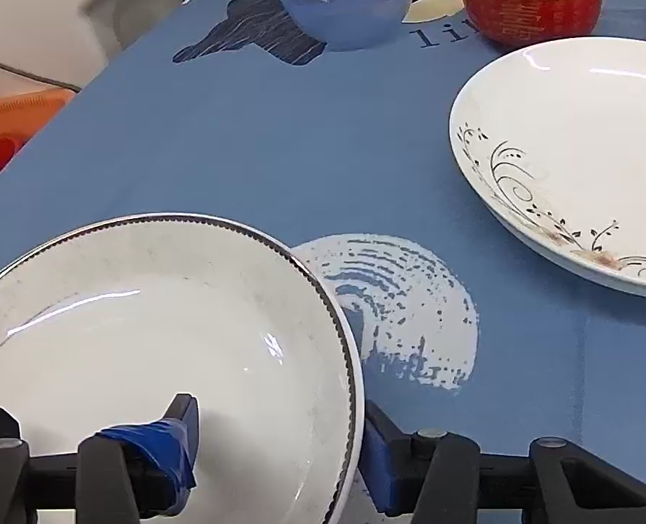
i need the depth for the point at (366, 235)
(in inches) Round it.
about 9 in
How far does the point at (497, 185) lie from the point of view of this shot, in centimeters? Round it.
about 22 cm
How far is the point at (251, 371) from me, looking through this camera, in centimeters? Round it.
about 16 cm
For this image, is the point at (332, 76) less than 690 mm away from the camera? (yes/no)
yes
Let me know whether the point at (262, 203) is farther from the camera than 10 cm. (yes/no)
yes
